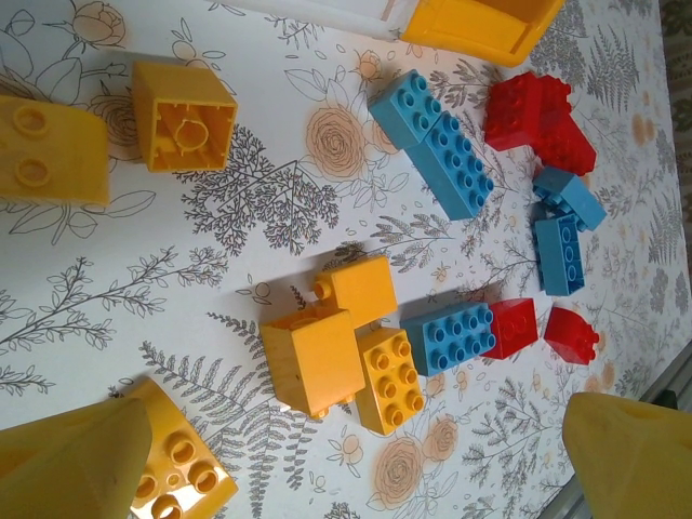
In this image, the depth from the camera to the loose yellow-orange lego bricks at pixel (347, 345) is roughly 19.2 centimetres.
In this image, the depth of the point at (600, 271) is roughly 43.0 centimetres.
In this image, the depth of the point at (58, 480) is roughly 6.7 centimetres.
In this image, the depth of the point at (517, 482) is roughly 32.5 centimetres.
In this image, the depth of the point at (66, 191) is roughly 14.0 centimetres.
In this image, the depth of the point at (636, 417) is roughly 7.6 centimetres.
